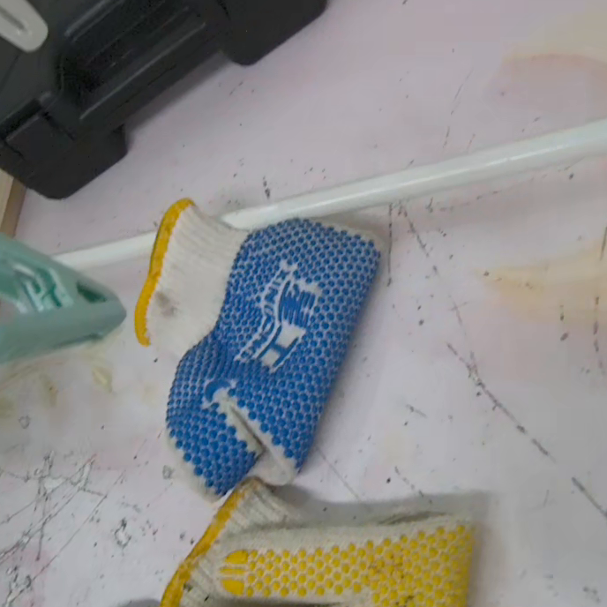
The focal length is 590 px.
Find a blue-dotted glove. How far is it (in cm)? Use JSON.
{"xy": [250, 304], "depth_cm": 28.7}
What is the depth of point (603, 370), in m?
0.226
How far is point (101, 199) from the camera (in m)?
0.395
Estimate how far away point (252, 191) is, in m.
0.336
